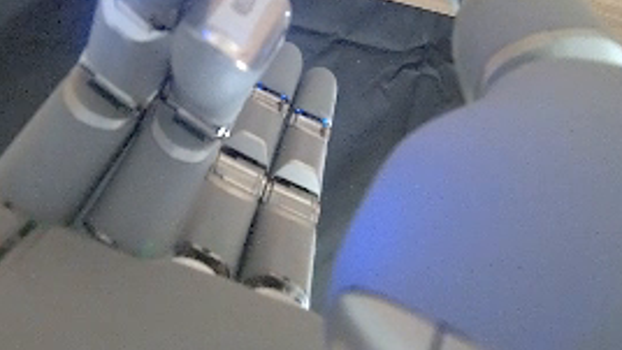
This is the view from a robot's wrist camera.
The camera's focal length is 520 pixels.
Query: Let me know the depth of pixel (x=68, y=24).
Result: 54.0 centimetres
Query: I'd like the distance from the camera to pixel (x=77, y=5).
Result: 54.0 centimetres
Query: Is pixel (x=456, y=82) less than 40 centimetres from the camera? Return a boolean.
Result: false
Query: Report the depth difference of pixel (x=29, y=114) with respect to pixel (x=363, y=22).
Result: -9.6 centimetres
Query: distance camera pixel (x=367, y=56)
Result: 64.9 centimetres
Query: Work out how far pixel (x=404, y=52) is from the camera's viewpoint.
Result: 66.0 centimetres
